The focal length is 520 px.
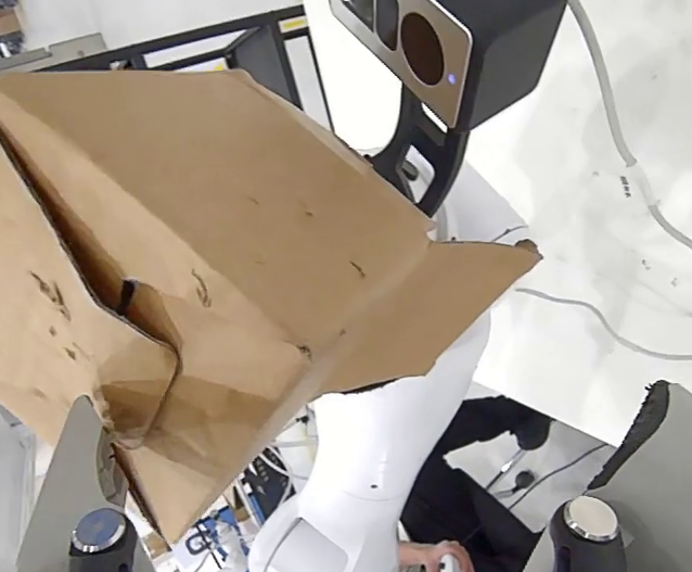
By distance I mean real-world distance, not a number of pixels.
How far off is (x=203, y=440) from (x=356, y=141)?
0.53 meters

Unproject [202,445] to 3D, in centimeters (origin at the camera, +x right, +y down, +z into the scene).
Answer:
(-3.3, 3.5, 11.3)

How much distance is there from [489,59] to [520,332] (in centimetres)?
38.2

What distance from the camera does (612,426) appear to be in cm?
41.2

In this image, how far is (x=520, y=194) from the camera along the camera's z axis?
0.42 metres

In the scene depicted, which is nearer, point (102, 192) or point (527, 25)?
point (102, 192)

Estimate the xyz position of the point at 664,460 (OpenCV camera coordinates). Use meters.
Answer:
(0.058, 0.031, 0.088)

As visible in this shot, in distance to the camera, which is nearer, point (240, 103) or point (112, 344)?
point (112, 344)

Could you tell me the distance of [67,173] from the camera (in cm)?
10.3

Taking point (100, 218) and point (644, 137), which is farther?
point (644, 137)

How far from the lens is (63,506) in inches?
3.74

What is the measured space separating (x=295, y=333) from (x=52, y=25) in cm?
546.9

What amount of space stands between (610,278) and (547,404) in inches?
6.47

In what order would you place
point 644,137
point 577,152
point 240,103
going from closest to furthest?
point 240,103, point 644,137, point 577,152

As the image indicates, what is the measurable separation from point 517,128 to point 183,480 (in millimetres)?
360

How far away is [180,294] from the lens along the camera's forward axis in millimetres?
101

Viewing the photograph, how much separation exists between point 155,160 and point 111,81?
2.8cm

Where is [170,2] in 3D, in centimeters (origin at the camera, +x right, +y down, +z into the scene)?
(-85.2, -134.2, 269.6)

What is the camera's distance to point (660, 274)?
1.079 feet

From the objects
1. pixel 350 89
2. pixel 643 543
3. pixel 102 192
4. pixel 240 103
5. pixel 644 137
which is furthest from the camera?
pixel 350 89

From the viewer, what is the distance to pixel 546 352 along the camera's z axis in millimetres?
457

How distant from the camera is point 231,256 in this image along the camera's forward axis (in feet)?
0.33

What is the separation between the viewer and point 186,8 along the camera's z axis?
253.4cm
